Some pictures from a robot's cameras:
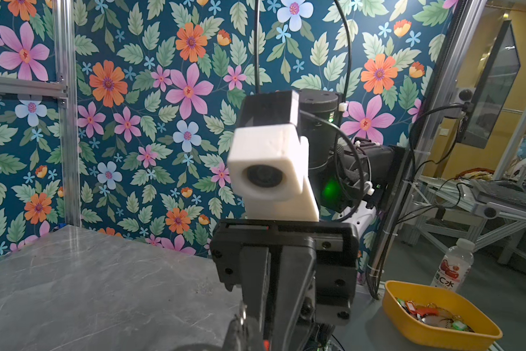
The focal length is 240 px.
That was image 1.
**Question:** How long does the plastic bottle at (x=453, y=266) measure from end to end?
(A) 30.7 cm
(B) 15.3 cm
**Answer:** B

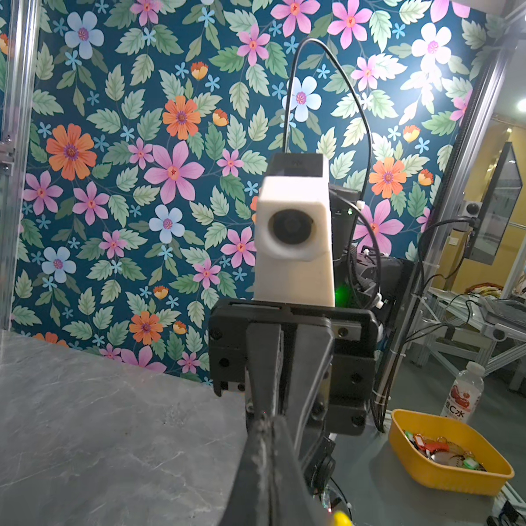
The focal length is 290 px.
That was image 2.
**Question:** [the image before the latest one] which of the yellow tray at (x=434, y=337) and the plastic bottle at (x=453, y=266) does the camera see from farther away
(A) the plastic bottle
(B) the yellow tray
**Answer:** A

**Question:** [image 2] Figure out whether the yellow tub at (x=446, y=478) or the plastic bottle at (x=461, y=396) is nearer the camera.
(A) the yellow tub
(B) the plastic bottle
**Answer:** A

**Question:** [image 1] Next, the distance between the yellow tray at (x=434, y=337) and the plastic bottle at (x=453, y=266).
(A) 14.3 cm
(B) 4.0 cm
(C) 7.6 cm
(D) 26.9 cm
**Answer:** D

